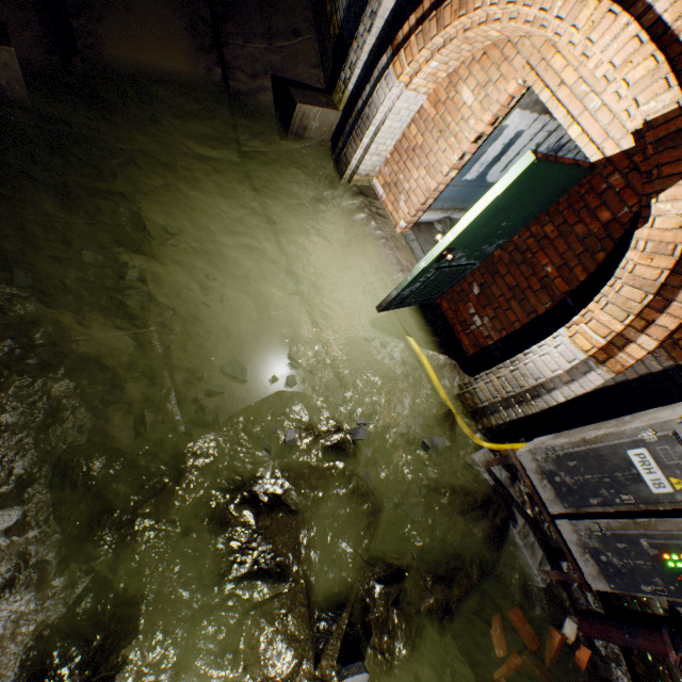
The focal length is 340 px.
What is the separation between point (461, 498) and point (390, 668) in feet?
4.84

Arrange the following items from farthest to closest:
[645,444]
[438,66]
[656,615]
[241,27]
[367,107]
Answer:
[241,27] → [367,107] → [438,66] → [656,615] → [645,444]

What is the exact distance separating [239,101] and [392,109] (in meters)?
2.22

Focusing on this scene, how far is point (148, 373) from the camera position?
296 centimetres

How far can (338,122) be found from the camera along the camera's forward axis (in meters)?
4.92

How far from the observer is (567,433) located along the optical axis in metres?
3.09

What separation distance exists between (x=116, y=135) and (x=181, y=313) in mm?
2438

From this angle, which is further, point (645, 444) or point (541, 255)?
point (541, 255)

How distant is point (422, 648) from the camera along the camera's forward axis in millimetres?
2748

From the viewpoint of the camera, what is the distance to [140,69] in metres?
4.15

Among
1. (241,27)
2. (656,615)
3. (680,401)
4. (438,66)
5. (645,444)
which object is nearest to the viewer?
(645,444)

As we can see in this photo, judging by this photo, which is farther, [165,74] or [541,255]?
[165,74]

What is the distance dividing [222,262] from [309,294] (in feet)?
3.50

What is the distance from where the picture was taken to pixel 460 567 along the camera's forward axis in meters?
3.05

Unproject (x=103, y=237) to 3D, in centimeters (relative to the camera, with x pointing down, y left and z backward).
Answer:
(-101, 231, -333)

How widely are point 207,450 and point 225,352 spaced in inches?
43.7

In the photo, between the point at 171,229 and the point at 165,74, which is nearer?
the point at 171,229

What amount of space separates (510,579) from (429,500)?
4.00 feet

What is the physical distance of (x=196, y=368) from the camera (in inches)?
130

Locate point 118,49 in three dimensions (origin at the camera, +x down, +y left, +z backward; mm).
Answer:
(-3442, 2624, -4027)

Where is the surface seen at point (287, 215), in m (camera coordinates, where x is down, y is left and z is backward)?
(-1.66, 0.71, -4.53)

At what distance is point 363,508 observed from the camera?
2957 millimetres

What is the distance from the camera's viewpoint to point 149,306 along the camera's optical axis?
10.6ft
